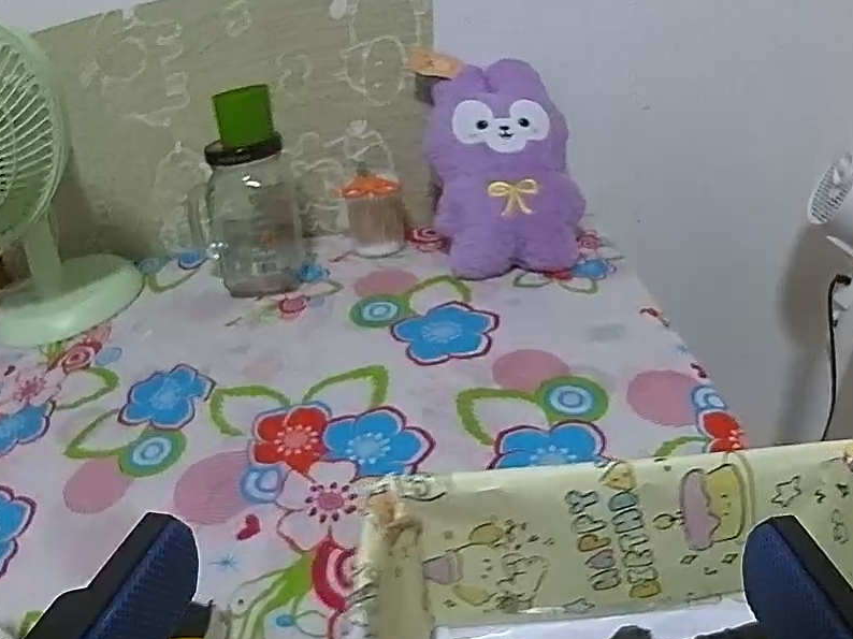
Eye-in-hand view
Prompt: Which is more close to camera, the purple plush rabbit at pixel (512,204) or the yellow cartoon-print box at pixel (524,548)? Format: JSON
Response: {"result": "yellow cartoon-print box"}

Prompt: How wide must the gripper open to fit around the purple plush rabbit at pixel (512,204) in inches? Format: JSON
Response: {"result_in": 4.6}

